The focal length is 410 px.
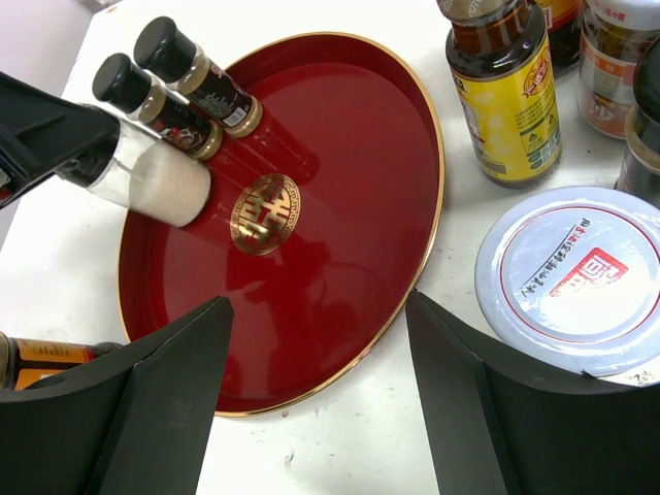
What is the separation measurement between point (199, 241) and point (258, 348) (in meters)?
0.119

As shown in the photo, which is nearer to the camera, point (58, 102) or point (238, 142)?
point (58, 102)

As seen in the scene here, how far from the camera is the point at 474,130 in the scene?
0.639ft

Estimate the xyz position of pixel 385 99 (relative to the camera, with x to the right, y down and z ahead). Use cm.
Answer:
(3.9, -11.2, 29.8)

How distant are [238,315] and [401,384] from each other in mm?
136

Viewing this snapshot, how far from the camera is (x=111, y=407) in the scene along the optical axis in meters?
0.070

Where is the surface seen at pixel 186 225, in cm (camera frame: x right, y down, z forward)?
(-13.4, -2.4, 37.2)

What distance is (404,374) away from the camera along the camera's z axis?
237mm

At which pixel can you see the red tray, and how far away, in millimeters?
(341, 134), 310 millimeters

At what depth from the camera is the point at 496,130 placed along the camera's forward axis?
18.4 centimetres

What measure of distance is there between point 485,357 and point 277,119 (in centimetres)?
30.9

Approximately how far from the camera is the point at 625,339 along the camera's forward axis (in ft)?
0.378

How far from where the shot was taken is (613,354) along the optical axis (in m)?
0.116

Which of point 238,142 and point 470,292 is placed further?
point 238,142

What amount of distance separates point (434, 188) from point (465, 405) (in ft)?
0.618

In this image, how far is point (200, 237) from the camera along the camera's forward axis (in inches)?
14.02

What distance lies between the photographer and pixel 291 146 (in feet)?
1.094

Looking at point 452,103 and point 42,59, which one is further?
point 42,59
